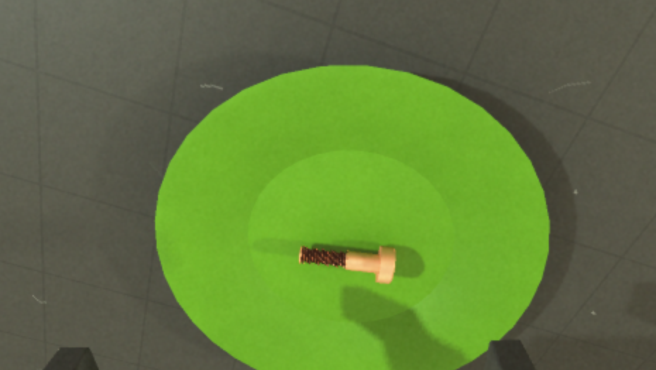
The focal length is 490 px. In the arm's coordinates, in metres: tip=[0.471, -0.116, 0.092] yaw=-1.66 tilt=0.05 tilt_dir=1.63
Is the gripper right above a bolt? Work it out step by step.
Bolt: pixel (354, 261)
Spot straight below the gripper: (315, 225)
Offset right in the picture: about 0.016 m
Offset up in the picture: about -0.011 m
Picture right, in the arm's axes = (cos(yaw), sin(yaw)) = (cos(-1.66), sin(-1.66)) = (-0.089, -0.996)
Picture up, in the arm's axes = (-sin(yaw), cos(yaw)) = (0.996, -0.089)
Move = offset right * picture right + offset up * picture up = 0.016 * (-0.089, -0.996) + (-0.011) * (0.996, -0.089) = (-0.012, -0.015) m
Target = tip + move = (0.471, -0.116) + (-0.012, -0.015) = (0.459, -0.131) m
Length of the move = sqrt((-0.012)^2 + (-0.015)^2) = 0.019 m
Lined up (within 0.02 m)? 0.019 < 0.02, so yes
